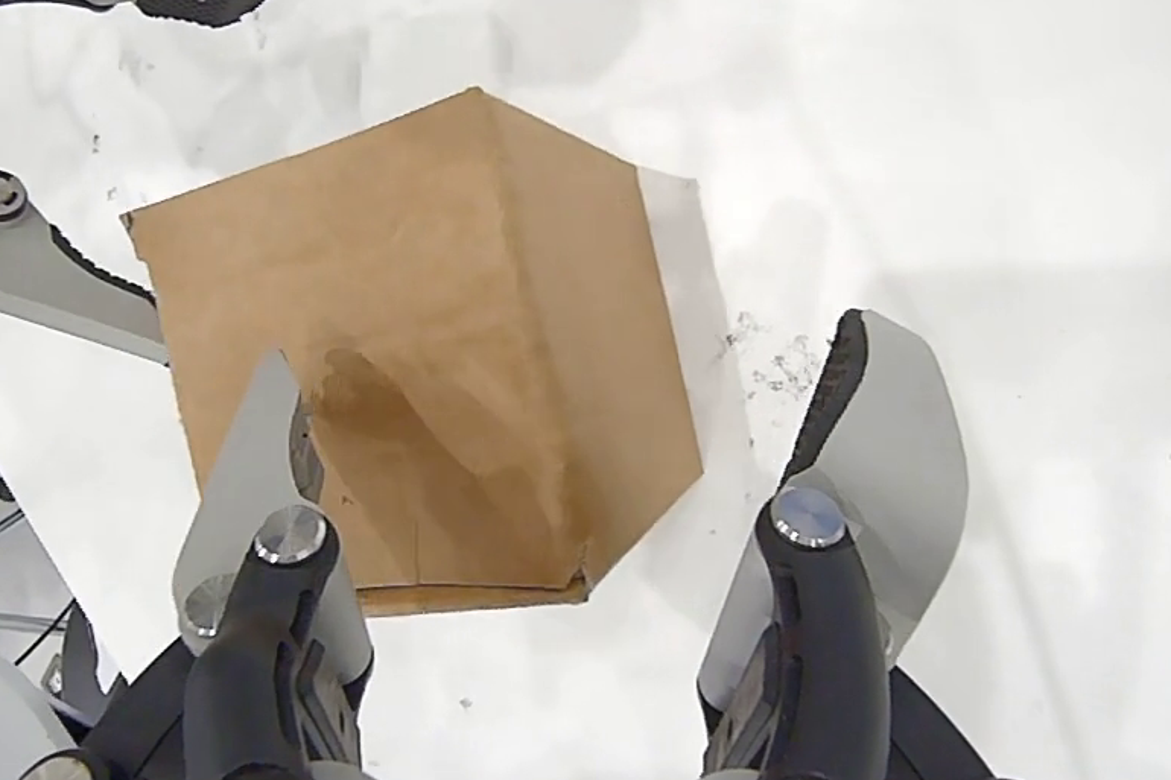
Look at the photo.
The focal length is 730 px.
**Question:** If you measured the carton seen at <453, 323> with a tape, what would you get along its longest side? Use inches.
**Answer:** 4.8 inches.

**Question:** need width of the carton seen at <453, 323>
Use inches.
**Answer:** 3.3 inches.

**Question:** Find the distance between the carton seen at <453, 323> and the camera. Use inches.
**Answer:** 4.7 inches.

